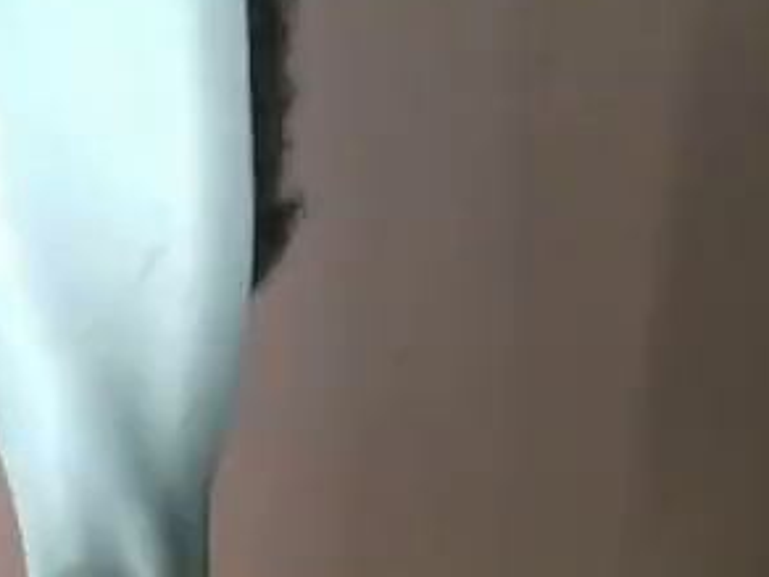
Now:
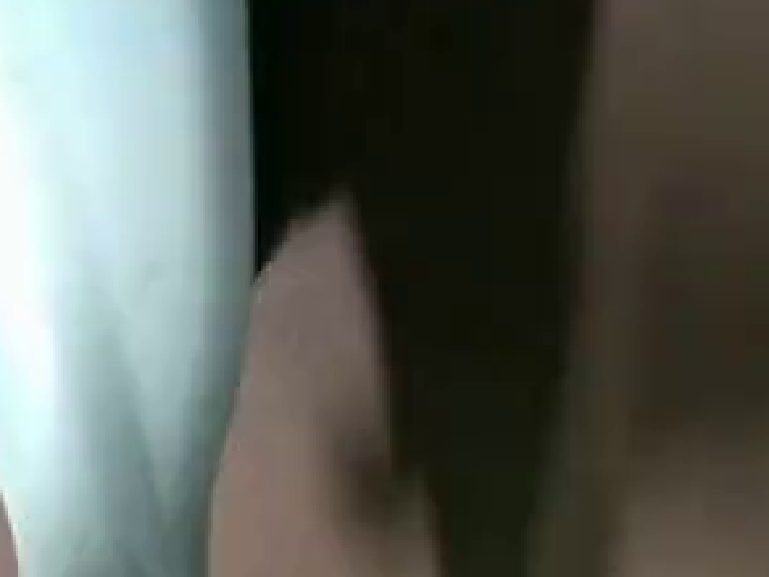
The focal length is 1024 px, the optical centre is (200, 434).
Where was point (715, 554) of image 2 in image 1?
[537, 555]
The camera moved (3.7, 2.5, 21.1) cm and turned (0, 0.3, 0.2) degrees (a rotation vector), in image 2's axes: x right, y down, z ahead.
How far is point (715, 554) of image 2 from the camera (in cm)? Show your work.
Same point in image 1: (537, 555)
Lens distortion: small
Without the rotation = (537, 555) rotated by (0, -0.3, -0.2) degrees = (531, 554)
Disparity in x = 531 − 715 = -184 px
Pixels from centre = 531 − 200 = 331 px
Depth = (focal length × move right − pixels from centre × move ahead) ÷ disparity = (1024 × 3.7 − 331 × 21.1) ÷ (-184) = (3788.8 − 6984.1) ÷ (-184) = -3195.3 ÷ (-184) = 17.4 cm
